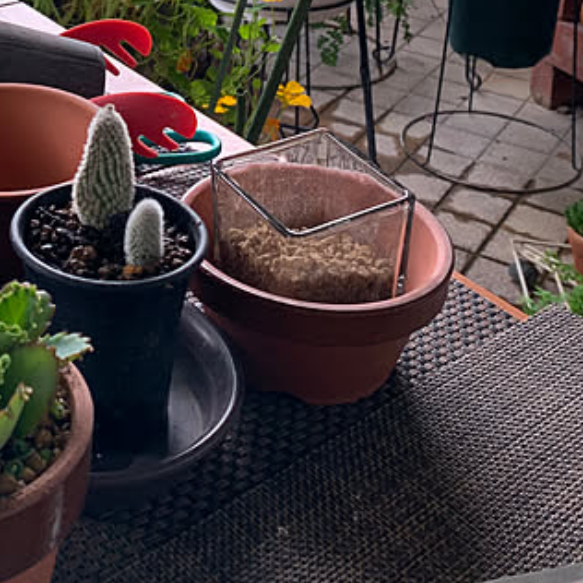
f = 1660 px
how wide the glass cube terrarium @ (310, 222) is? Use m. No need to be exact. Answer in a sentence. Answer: Edge to edge, the glass cube terrarium @ (310, 222) spans 0.09 meters.
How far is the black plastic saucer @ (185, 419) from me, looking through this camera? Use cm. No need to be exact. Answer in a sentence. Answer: The camera is separated from the black plastic saucer @ (185, 419) by 87 centimeters.
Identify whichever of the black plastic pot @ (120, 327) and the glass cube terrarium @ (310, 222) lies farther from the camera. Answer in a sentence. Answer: Between the black plastic pot @ (120, 327) and the glass cube terrarium @ (310, 222), the greater distance from the camera belongs to the glass cube terrarium.
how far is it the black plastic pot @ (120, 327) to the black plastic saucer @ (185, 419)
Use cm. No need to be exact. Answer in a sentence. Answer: From the black plastic pot @ (120, 327) to the black plastic saucer @ (185, 419) it is 9 centimeters.
